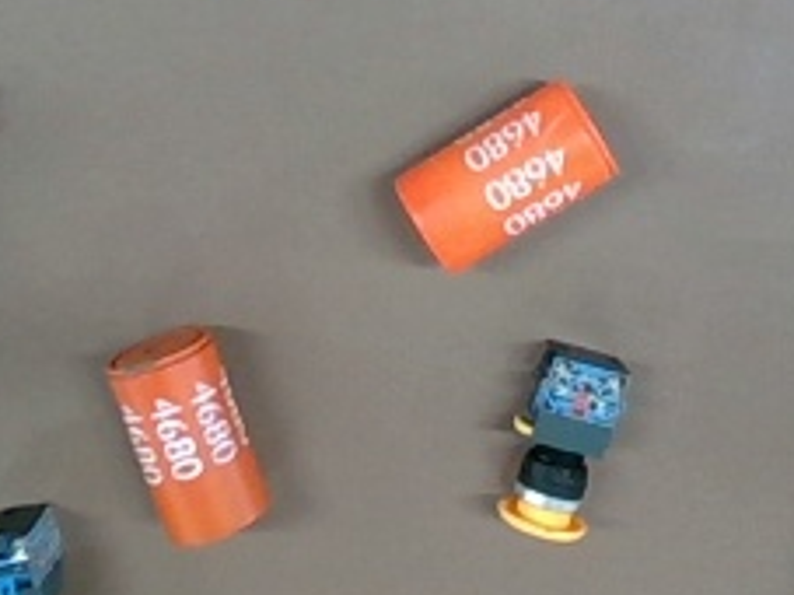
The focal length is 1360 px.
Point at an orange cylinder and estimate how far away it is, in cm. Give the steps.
Position in the image: (536, 159)
Opposite edges: (417, 230), (593, 122)
Size in pixels = sqrt((593 - 417)**2 + (230 - 122)**2) = 206 px
True size ~ 8.1 cm
Depth = focal length * true size / size in pixels = 1360 * 8.1 / 206 = 53.5 cm
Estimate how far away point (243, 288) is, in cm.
58.1
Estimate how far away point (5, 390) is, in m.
0.584
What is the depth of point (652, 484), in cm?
60.2
